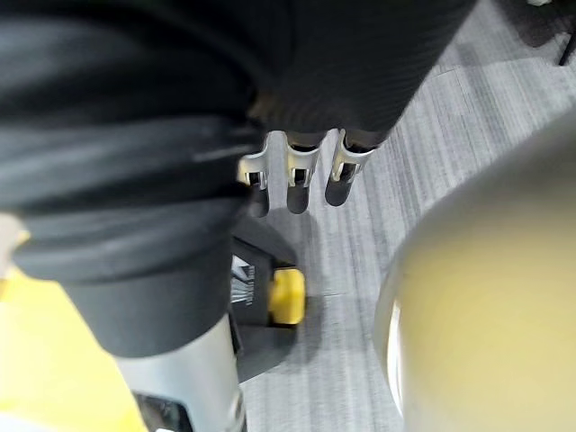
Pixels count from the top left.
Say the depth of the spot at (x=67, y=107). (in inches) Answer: The spot at (x=67, y=107) sits about 1.5 in away.
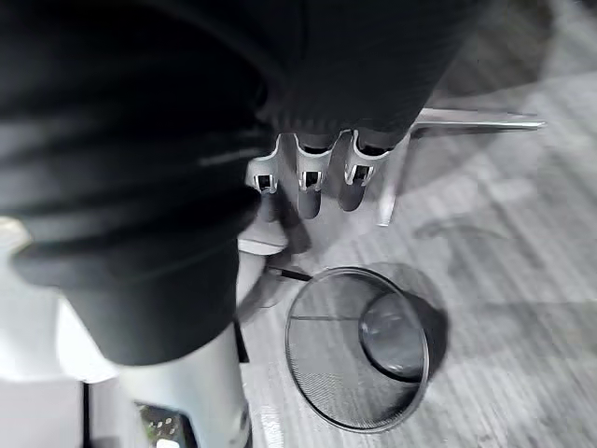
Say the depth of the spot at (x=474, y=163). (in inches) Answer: The spot at (x=474, y=163) sits about 21.3 in away.
